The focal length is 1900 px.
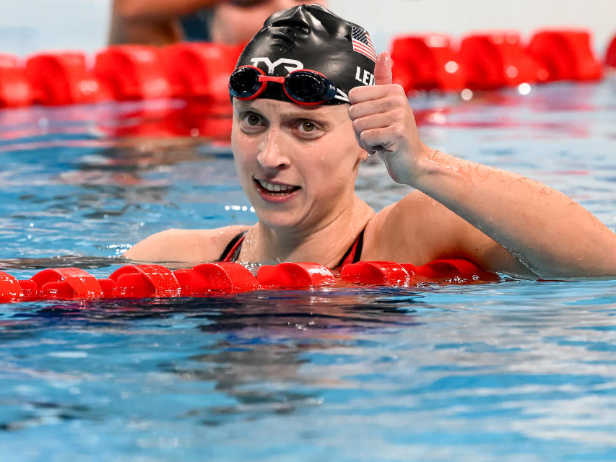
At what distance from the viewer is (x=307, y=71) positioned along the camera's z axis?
6.12 meters

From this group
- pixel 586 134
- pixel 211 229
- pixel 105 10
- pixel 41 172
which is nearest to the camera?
pixel 211 229

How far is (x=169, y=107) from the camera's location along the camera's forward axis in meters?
20.2

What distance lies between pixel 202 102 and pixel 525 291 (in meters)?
15.1

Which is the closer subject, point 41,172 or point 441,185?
point 441,185

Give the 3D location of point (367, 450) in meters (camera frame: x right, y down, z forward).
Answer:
(0.12, 0.43, 3.70)

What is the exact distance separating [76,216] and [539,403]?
6.35 m

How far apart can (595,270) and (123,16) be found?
15.8 m

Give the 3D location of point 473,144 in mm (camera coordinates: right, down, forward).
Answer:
(1274, -665, 14629)

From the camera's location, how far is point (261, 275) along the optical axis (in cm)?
630

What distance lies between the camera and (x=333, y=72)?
245 inches

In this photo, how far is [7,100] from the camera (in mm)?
19884

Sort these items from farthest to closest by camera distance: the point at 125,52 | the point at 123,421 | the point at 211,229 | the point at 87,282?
the point at 125,52 → the point at 211,229 → the point at 87,282 → the point at 123,421

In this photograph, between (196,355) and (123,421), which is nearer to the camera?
(123,421)

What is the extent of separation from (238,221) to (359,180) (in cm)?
203

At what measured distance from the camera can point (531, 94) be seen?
874 inches

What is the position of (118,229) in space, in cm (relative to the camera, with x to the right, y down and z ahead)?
(-97, -1, 971)

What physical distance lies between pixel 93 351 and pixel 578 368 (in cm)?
127

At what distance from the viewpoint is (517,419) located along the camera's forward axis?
3.98 m

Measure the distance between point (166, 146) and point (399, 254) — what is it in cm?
872

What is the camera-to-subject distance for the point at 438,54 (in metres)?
22.6

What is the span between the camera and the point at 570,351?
4.76 meters

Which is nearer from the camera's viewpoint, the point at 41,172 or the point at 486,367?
the point at 486,367
